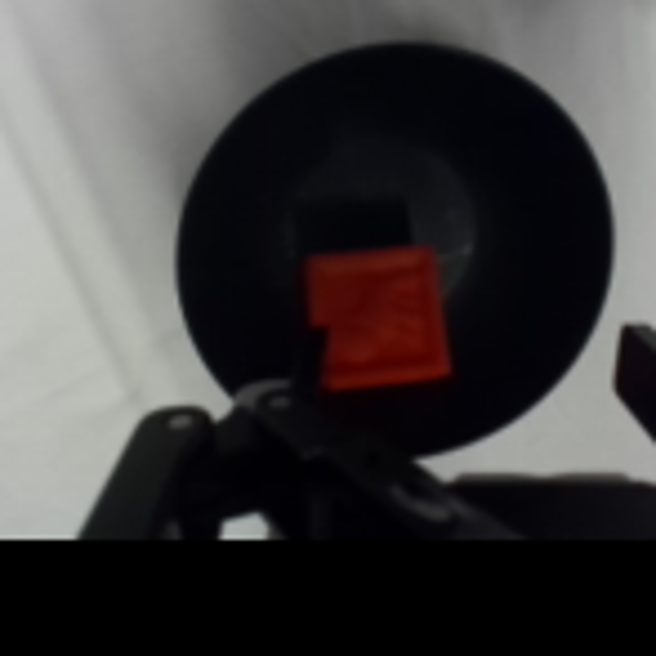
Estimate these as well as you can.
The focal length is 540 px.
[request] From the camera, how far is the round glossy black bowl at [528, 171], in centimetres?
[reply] 21.9 cm.
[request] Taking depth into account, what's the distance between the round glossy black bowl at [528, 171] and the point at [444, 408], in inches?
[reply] 4.5 in.
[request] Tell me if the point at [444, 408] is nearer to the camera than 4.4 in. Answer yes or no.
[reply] No.
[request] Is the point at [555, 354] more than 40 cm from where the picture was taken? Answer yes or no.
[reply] No.
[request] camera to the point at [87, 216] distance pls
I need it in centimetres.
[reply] 25.9 cm.
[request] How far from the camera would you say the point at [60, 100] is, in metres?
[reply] 0.238 m.
